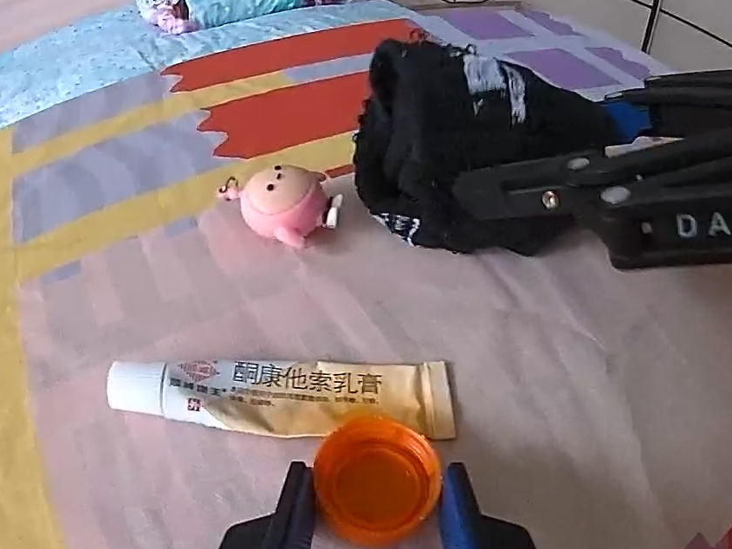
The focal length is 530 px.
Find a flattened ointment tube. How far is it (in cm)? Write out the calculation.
Position in the image: (275, 397)
Endpoints: (107, 398), (454, 401)
Apparent size = √((454 − 107)² + (401 − 398)²) = 347 px
Real size ≈ 9.6 cm
Distance = focal length × real size ÷ apparent size = 530 × 9.6 ÷ 347 = 14.7 cm
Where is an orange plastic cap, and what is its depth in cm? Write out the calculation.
Position in the image: (378, 481)
Endpoints: (329, 526), (421, 433)
Apparent size = √((421 − 329)² + (526 − 433)²) = 131 px
Real size ≈ 3.2 cm
Distance = focal length × real size ÷ apparent size = 530 × 3.2 ÷ 131 = 12.9 cm
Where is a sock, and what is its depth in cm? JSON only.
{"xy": [449, 145], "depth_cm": 15.0}
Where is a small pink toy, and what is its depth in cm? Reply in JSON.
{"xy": [280, 207], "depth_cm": 17.1}
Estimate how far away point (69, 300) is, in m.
0.166
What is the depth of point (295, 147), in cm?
22.7
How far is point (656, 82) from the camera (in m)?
0.171
